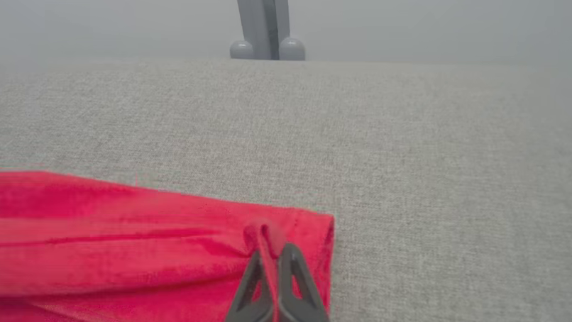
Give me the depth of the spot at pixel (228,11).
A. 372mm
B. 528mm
B
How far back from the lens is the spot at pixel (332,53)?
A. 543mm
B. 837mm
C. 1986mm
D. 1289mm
A
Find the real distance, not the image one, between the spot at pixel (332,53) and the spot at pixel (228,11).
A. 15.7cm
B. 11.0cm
A
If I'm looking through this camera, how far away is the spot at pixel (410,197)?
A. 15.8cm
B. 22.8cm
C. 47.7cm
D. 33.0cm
A
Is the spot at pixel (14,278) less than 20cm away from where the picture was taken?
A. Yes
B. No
A
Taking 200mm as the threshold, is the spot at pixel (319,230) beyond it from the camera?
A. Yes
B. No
B
